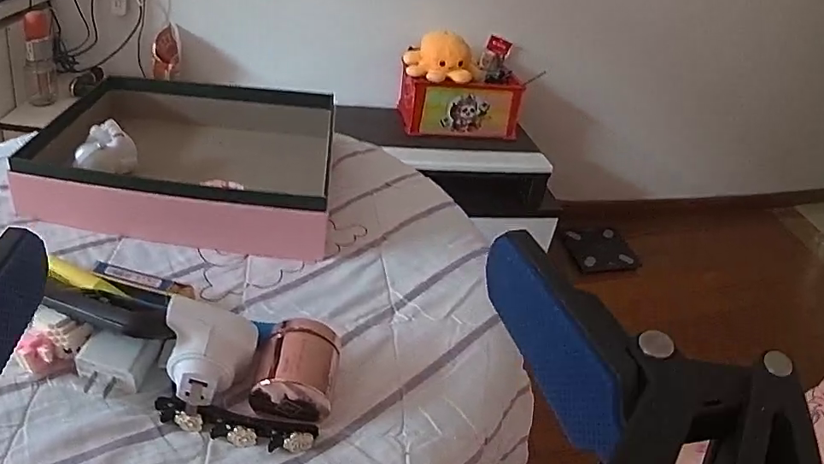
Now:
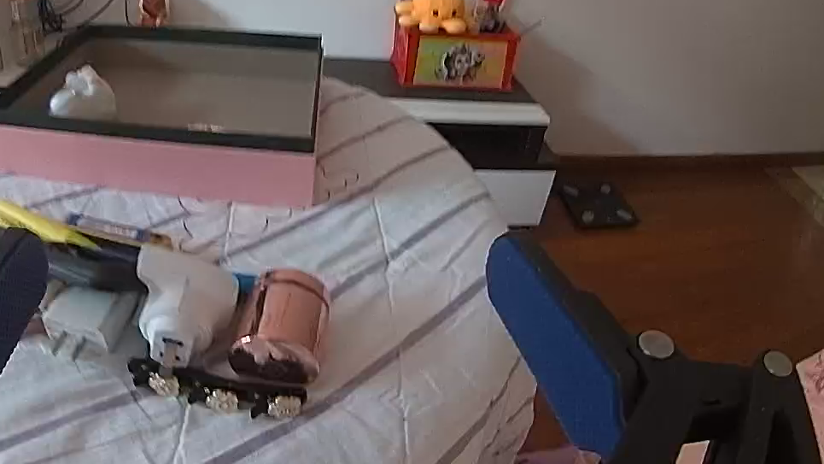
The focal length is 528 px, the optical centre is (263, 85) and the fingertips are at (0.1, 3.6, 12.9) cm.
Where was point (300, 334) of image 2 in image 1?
[313, 377]
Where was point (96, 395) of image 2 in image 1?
[125, 429]
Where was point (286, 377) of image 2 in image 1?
[300, 415]
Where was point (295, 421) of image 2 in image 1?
[308, 454]
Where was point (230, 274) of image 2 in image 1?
[250, 322]
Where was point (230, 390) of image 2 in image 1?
[249, 426]
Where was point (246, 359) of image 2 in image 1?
[264, 399]
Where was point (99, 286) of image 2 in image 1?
[130, 332]
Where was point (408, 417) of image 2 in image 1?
[410, 452]
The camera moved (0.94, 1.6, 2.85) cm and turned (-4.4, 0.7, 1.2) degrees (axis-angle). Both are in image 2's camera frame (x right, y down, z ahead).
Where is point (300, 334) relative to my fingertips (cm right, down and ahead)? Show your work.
In image 1: (313, 377)
Lens distortion: too large to triangulate
Depth ~ 23.3 cm
Right of the camera ~ 1.8 cm
Down from the camera ~ 12.0 cm
Offset = (right, down, depth) - fingertips = (1.8, 12.0, 23.3) - (0.1, 3.6, 12.9) = (1.7, 8.4, 10.4) cm
Would closing now pinch that exact spot? no
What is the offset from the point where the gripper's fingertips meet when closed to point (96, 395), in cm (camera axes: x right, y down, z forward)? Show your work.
In image 1: (125, 429)
Lens distortion: too large to triangulate
Depth ~ 22.6 cm
Right of the camera ~ -8.5 cm
Down from the camera ~ 15.8 cm
Offset = (right, down, depth) - fingertips = (-8.5, 15.8, 22.6) - (0.1, 3.6, 12.9) = (-8.6, 12.2, 9.7) cm
Would closing now pinch that exact spot? no
